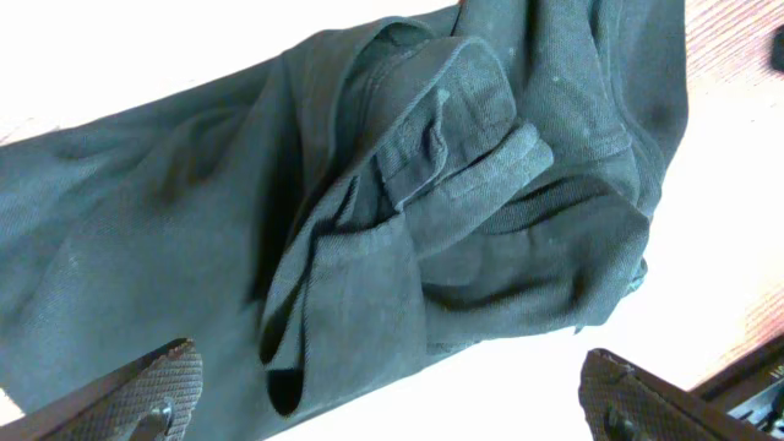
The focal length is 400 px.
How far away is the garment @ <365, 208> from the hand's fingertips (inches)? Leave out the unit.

3.6

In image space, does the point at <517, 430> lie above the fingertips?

no

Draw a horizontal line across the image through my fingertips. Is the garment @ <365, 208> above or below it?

above

